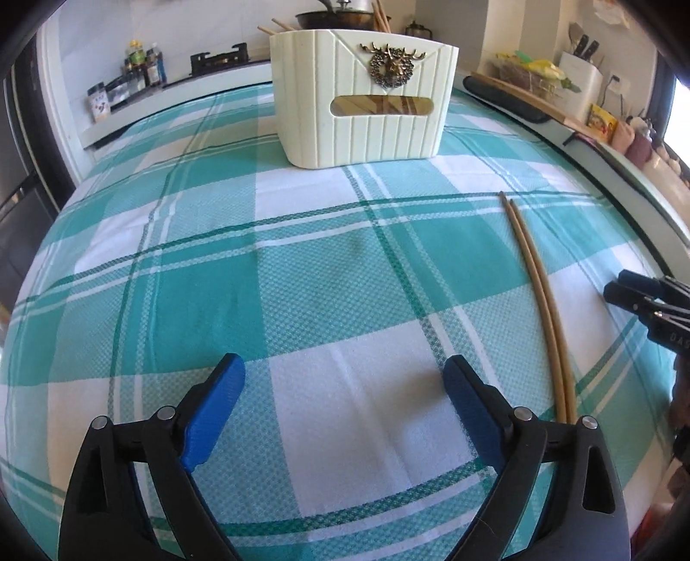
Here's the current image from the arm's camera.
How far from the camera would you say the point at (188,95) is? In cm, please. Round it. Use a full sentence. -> From where the picture was taken, the point at (188,95) is about 43cm away.
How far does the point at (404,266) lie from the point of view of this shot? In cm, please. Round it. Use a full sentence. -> The point at (404,266) appears at a camera distance of 15cm.
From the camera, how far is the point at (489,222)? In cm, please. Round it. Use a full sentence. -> The range from the camera to the point at (489,222) is 18cm.
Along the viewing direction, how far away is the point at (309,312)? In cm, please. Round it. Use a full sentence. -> The point at (309,312) has a depth from the camera of 13cm.
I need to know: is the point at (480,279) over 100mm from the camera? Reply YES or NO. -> YES
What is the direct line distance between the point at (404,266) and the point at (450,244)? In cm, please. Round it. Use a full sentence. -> The vector from the point at (404,266) to the point at (450,244) has a length of 4cm.
